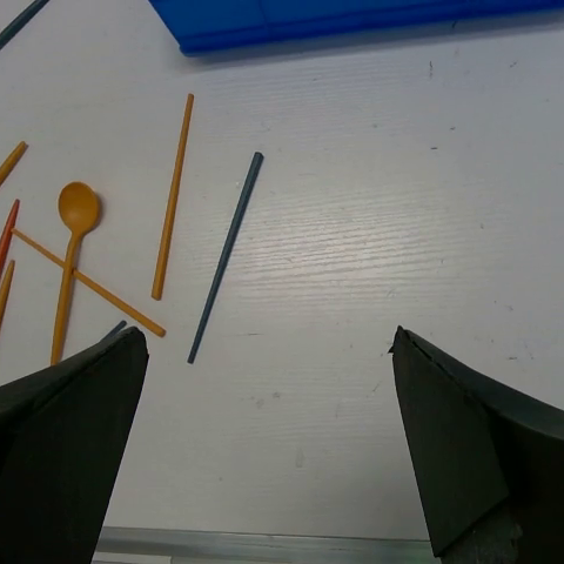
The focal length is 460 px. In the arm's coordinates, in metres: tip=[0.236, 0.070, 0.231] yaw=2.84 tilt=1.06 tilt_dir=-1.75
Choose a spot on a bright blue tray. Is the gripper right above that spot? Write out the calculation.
Bright blue tray: at (202, 26)
Where the gripper would land: (339, 354)
Error right in the image: about -0.107 m
Error up in the image: about 0.270 m
Image right, in the arm's axes = (cos(yaw), sin(yaw)) = (cos(2.84), sin(2.84)) = (-0.955, 0.297)
Image up, in the arm's axes = (-sin(yaw), cos(yaw)) = (-0.297, -0.955)
Move = error right * image right + error up * image up = -0.107 * (-0.955, 0.297) + 0.270 * (-0.297, -0.955) = (0.022, -0.290) m
Target = tip + move = (0.236, 0.070) + (0.022, -0.290) = (0.258, -0.220) m
Distance to move = sqrt(0.022^2 + (-0.290)^2) = 0.291 m
Lined up (within 0.02 m)? 0.291 >= 0.02, so no
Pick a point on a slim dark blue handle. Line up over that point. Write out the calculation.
Slim dark blue handle: at (257, 159)
Where the gripper would land: (339, 354)
Error right in the image: about -0.067 m
Error up in the image: about 0.165 m
Image right, in the arm's axes = (cos(yaw), sin(yaw)) = (cos(2.84), sin(2.84)) = (-0.955, 0.297)
Image up, in the arm's axes = (-sin(yaw), cos(yaw)) = (-0.297, -0.955)
Move = error right * image right + error up * image up = -0.067 * (-0.955, 0.297) + 0.165 * (-0.297, -0.955) = (0.015, -0.177) m
Target = tip + move = (0.236, 0.070) + (0.015, -0.177) = (0.251, -0.107) m
Distance to move = sqrt(0.015^2 + (-0.177)^2) = 0.178 m
Already lined up (within 0.02 m)? 0.178 >= 0.02, so no
